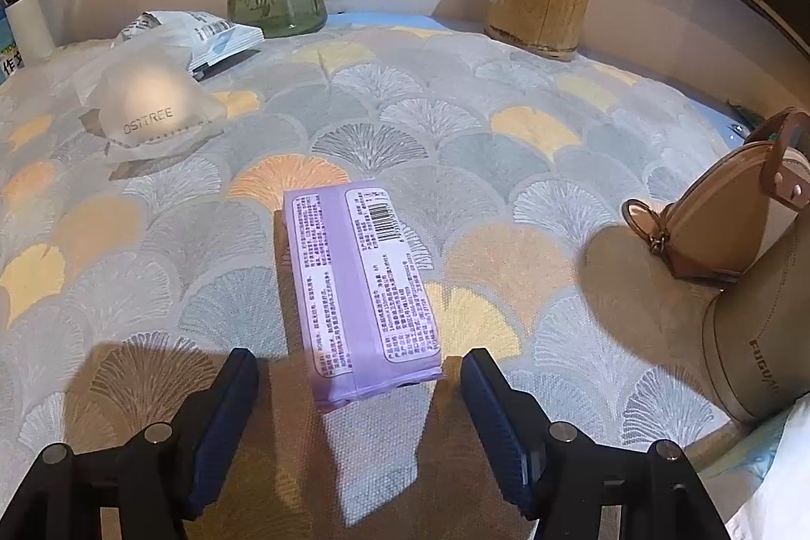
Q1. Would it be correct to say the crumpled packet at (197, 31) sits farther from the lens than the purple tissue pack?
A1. Yes

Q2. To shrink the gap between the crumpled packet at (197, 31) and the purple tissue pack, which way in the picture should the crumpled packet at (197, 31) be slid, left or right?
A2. Right

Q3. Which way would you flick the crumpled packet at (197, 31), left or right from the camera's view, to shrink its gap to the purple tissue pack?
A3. Right

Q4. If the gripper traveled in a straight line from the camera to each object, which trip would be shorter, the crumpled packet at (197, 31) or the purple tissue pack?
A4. The purple tissue pack

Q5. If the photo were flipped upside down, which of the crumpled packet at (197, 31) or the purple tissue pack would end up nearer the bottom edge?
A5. The crumpled packet

